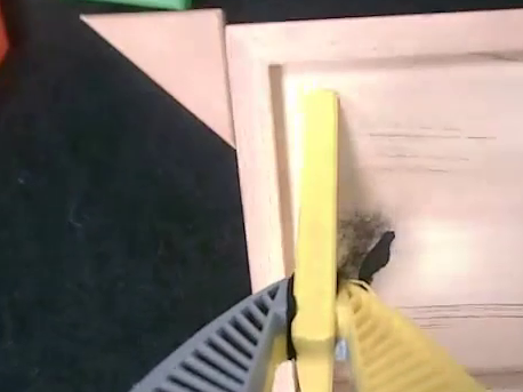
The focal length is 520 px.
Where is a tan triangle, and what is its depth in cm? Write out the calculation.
Pixel: (180, 57)
Opposite edges: (157, 82), (219, 9)
Apparent size = sqrt((219 - 157)**2 + (82 - 9)**2) = 96 px
Real size ~ 2.4 cm
Distance = focal length * real size / apparent size = 520 * 2.4 / 96 = 13.0 cm
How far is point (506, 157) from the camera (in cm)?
14.2
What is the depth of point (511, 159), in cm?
14.2
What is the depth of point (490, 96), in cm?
13.6
